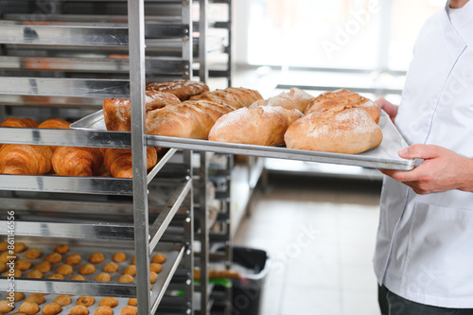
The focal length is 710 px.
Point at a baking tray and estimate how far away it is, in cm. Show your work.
Pixel: (359, 159)
Edge pixels: (70, 125), (413, 159)
Span in pixels = sqrt((413 - 70)^2 + (159 - 125)^2) = 345 px
Physical span: about 56.2 cm
Depth = focal length * physical span / span in pixels = 710 * 56.2 / 345 = 115.7 cm
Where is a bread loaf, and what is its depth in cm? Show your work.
Pixel: (335, 131)
Edge pixels: (285, 134), (380, 130)
Span in pixels = sqrt((380 - 285)^2 + (134 - 130)^2) = 95 px
Physical span: about 16.5 cm
Depth = focal length * physical span / span in pixels = 710 * 16.5 / 95 = 123.3 cm
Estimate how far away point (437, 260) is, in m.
1.476
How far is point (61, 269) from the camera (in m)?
1.528
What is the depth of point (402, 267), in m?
1.534
